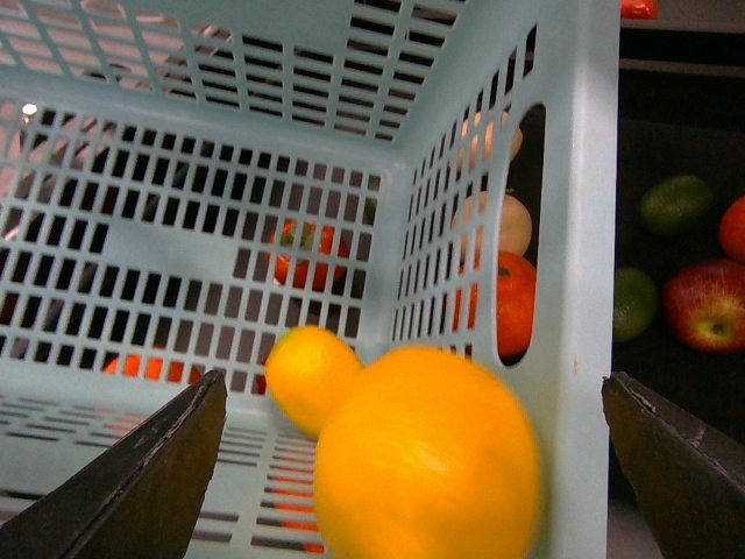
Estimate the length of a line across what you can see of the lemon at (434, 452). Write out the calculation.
True size ~ 6.9 cm
Edges: (317, 452), (538, 452)
Size in the image = 538 - 317 = 221 px
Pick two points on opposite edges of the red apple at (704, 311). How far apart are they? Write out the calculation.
True size ~ 8.2 cm
Edges: (704, 262), (704, 349)
Size in the image = 349 - 262 = 87 px
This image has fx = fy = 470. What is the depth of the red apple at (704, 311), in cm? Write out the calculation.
Distance from the camera = focal length * true size / size in the image = 470 * 8.2 / 87 = 44.3 cm
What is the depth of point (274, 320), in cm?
33.3
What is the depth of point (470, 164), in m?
0.25
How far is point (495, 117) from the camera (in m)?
0.23
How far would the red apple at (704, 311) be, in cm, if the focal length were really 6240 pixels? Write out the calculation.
Distance from the camera = focal length * true size / size in the image = 6240 * 8.2 / 87 = 588.1 cm
